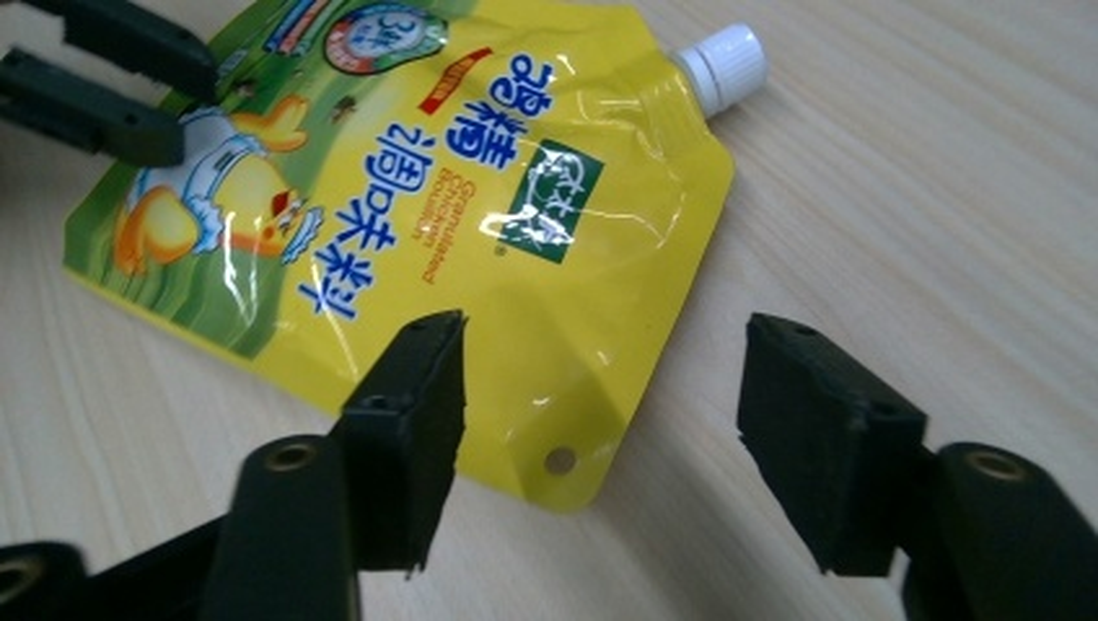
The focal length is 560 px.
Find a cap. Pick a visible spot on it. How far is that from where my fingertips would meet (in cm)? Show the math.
Where the fingertips would meet: at (592, 353), depth ≈ 11.2 cm
Cap: at (721, 63), depth ≈ 16.2 cm
Forward = object depth − fingertip depth = 16.2 − 11.2 = 5.0 cm
Right of the fingertips ≈ 4.2 cm
Down from the fingertips ≈ -8.0 cm
Total distance = √(forward² + right² + down²) = √(5.0² + 4.2² + (-8.0)²) = 10.3 cm
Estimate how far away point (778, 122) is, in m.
0.172
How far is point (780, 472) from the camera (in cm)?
8.7
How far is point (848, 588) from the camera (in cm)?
12.1
